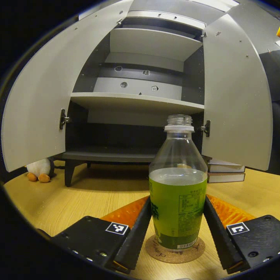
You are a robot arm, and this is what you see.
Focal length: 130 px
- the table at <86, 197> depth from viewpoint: 0.305 m
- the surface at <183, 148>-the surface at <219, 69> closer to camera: the surface at <183, 148>
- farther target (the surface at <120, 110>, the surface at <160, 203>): the surface at <120, 110>
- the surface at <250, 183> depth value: 0.311 m
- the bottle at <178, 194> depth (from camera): 0.093 m
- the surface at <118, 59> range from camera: 0.566 m
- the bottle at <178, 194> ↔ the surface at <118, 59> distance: 0.761 m
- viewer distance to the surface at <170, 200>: 0.096 m
